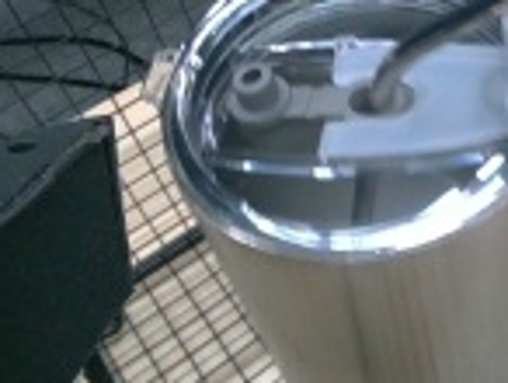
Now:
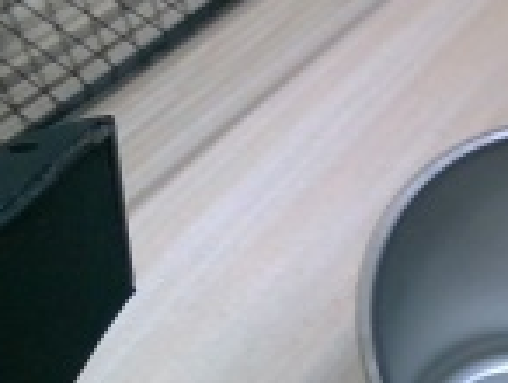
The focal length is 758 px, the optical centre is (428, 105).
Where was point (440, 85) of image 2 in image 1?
out of view
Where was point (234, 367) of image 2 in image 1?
out of view
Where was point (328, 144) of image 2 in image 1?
out of view
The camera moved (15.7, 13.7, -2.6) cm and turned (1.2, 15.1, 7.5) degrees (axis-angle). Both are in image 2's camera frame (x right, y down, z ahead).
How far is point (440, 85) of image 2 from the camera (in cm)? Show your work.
Match in image 1: out of view, so can't triangulate
Depth by eye: about 30.9 cm
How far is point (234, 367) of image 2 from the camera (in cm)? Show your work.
Match in image 1: out of view, so can't triangulate
Depth by eye: about 22.6 cm
